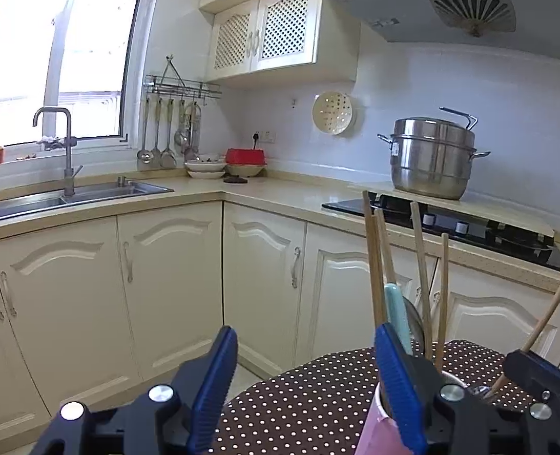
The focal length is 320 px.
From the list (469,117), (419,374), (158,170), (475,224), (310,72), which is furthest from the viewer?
(158,170)

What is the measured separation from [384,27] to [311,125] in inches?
27.08

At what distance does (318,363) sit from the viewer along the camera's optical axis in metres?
0.387

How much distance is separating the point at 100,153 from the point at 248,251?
0.899 metres

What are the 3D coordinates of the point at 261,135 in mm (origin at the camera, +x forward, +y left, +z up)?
(1917, 123, 578)

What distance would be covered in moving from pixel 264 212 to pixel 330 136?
0.722 metres

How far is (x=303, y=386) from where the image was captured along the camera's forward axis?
34.2 cm

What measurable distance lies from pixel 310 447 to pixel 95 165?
1.508m

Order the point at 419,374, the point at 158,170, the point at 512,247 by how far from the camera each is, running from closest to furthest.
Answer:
the point at 419,374
the point at 512,247
the point at 158,170

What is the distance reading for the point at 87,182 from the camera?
4.141 feet

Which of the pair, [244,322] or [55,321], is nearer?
[55,321]

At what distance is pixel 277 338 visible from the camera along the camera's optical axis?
1187mm

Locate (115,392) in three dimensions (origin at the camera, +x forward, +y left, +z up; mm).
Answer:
(969, 645, -608)

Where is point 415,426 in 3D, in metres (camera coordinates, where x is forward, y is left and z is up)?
(0.066, -0.035, -0.052)

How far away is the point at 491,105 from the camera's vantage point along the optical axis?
1020 millimetres

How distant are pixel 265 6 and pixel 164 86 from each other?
654 mm

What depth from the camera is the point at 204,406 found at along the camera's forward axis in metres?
0.075

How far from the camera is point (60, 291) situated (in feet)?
2.522

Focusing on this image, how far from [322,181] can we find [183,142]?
0.802 m

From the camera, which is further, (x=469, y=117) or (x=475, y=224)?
(x=469, y=117)

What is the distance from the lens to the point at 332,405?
0.307 m

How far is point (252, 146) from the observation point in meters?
1.984

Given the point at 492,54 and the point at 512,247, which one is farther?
the point at 492,54
